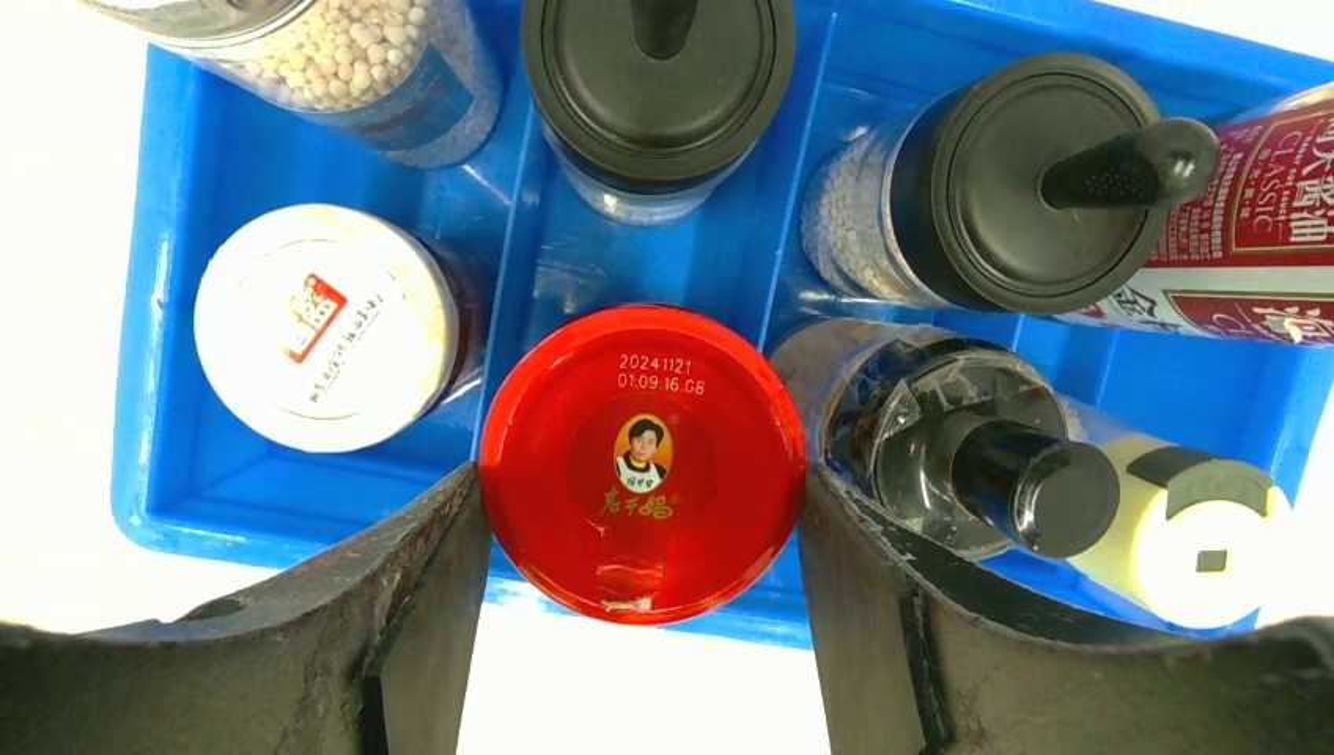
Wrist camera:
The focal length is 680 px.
The width across the red-capped jar at pixel (641, 460) works out to 0.063 m.
Of the tray at pixel (219, 496) and the red-capped jar at pixel (641, 460), the shallower in depth is the red-capped jar.
Straight-line distance, the tray at pixel (219, 496) to the red-capped jar at pixel (641, 460): 0.150 m.
